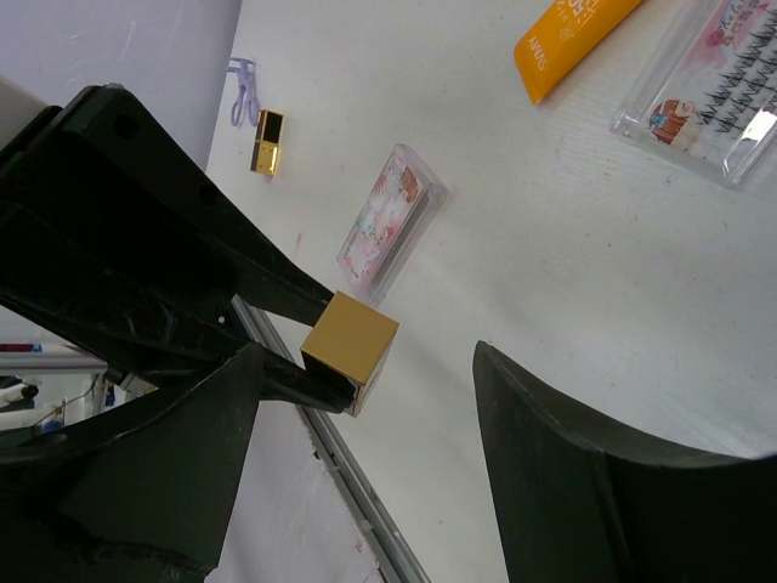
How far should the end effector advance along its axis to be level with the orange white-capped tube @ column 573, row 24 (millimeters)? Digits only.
179
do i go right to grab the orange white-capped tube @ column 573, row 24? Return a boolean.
true
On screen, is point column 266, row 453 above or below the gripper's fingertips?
below
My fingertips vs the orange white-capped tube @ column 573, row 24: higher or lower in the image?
lower
